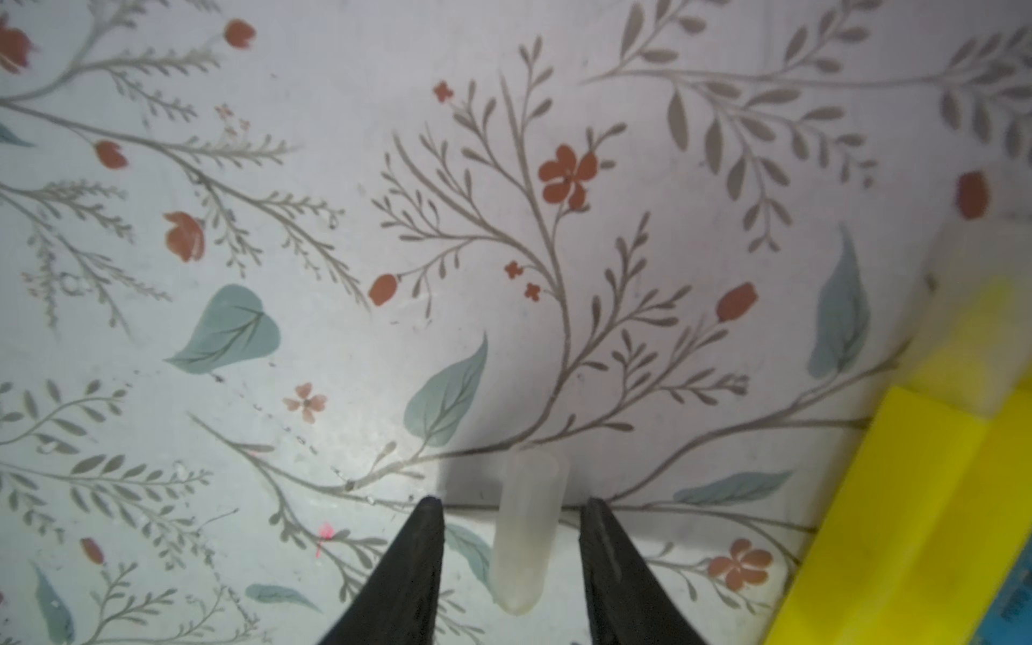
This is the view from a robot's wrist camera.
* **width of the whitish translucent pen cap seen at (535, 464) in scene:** 1.6 cm
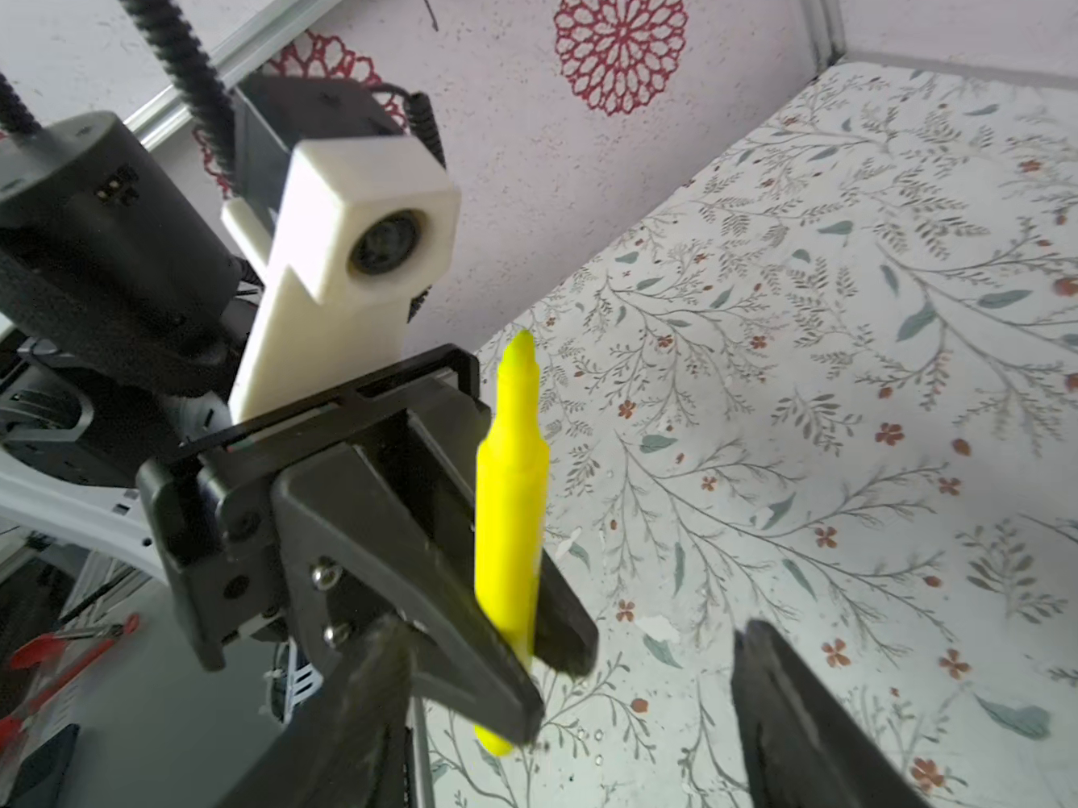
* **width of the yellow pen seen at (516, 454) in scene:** 1.4 cm
